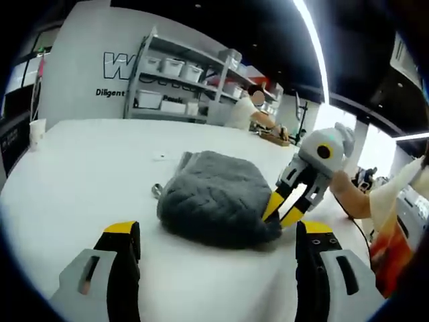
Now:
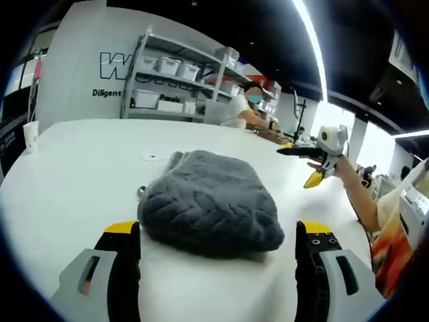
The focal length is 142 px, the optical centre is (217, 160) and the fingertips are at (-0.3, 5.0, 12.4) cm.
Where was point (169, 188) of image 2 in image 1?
[186, 185]
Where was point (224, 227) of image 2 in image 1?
[236, 219]
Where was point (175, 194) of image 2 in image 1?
[193, 189]
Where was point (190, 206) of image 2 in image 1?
[206, 201]
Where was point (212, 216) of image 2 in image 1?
[225, 209]
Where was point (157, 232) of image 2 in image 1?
[175, 225]
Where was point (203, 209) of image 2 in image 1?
[218, 203]
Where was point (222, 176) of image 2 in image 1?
[231, 175]
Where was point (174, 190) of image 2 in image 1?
[191, 186]
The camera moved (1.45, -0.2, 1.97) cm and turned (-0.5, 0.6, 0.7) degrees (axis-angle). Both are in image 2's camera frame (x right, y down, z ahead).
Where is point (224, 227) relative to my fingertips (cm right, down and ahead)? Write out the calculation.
In image 1: (236, 219)
Lens distortion: too large to triangulate
Estimated depth ≈ 13.5 cm
Right of the camera ≈ 0.7 cm
Down from the camera ≈ 6.8 cm
Offset = (right, down, depth) - fingertips = (0.7, 6.8, 13.5) - (-0.3, 5.0, 12.4) = (1.0, 1.8, 1.1) cm
Between the fingers? maybe
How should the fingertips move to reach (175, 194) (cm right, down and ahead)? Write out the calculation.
In image 1: (193, 189)
Lens distortion: small
With the camera's turn undone = (193, 189) rotated by (0.5, -0.6, -0.7) degrees = (192, 188)
Disparity in x = 192 - 175 = 17 px
Pixels from centre = 192 - 217 = -25 px
Depth = (focal length × move right - pixels from centre × move ahead) / disparity = (142 × 1.45 - (-25) × 1.97) / 17 = (205.9 - (-49.25)) / 17 = 255.15 / 17 = 15.0 cm
Right of the camera ≈ -4.6 cm
Down from the camera ≈ 3.7 cm
Offset = (right, down, depth) - fingertips = (-4.6, 3.7, 15.0) - (-0.3, 5.0, 12.4) = (-4.3, -1.3, 2.6) cm
Between the fingers? no
